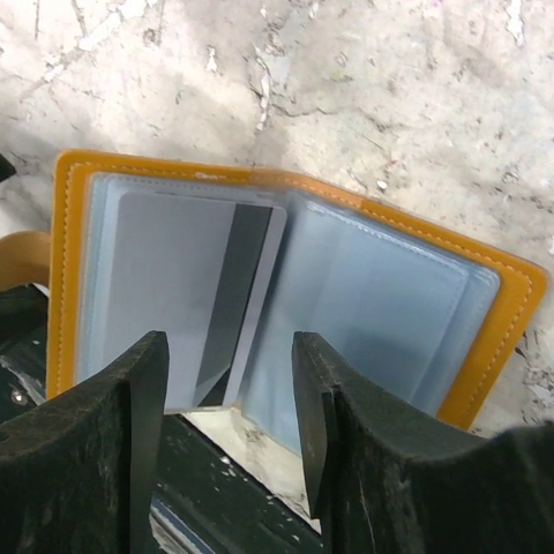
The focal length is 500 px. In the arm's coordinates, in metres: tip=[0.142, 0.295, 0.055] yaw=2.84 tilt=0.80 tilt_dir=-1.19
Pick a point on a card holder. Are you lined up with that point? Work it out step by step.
Card holder: at (227, 256)
Spot straight below the gripper: (286, 309)
Error right in the image: about -0.012 m
Error up in the image: about 0.020 m
Image right, in the arm's axes = (cos(yaw), sin(yaw)) = (cos(2.84), sin(2.84)) = (-0.955, 0.297)
Image up, in the arm's axes = (-sin(yaw), cos(yaw)) = (-0.297, -0.955)
Move = error right * image right + error up * image up = -0.012 * (-0.955, 0.297) + 0.020 * (-0.297, -0.955) = (0.006, -0.023) m
Goal = tip + move = (0.142, 0.295) + (0.006, -0.023) = (0.148, 0.272) m
Distance to move = sqrt(0.006^2 + (-0.023)^2) = 0.024 m
Lined up (within 0.02 m)? 0.024 >= 0.02, so no
